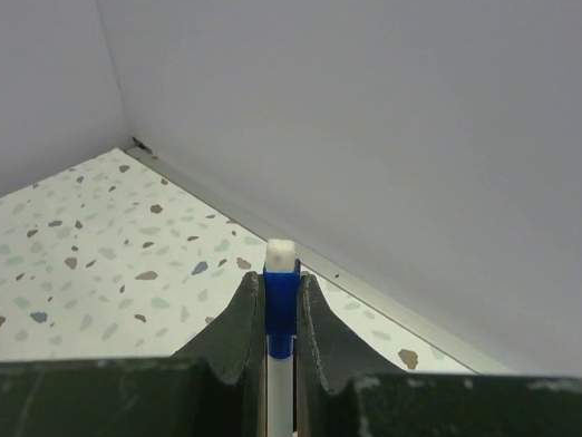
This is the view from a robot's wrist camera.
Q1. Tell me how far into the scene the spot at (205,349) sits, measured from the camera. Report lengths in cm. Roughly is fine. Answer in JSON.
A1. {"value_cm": 8}

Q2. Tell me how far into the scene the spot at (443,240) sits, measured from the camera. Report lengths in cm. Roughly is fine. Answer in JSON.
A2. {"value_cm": 36}

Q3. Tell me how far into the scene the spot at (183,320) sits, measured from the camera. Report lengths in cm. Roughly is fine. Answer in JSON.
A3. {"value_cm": 39}

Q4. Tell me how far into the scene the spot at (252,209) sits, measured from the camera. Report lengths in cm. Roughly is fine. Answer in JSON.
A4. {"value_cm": 54}

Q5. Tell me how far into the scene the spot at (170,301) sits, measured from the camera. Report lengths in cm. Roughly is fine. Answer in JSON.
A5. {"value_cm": 41}

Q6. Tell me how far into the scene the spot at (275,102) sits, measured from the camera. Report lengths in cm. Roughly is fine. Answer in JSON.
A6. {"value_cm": 42}

